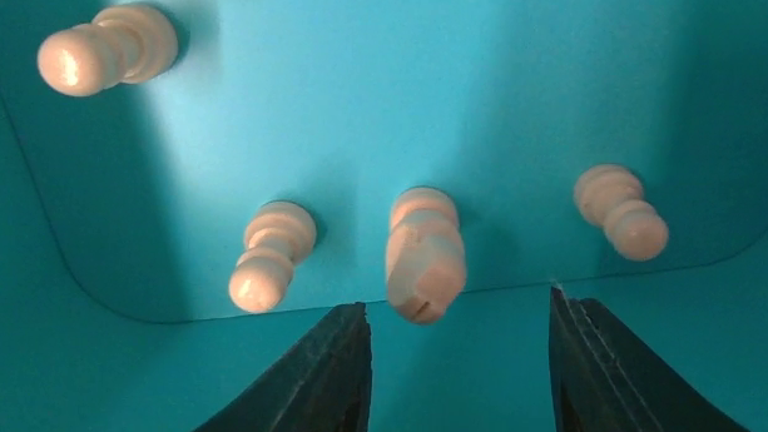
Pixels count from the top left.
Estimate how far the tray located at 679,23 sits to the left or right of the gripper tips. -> Right 47 mm
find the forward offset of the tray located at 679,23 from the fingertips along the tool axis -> 52 mm
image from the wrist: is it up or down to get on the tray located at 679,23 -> Up
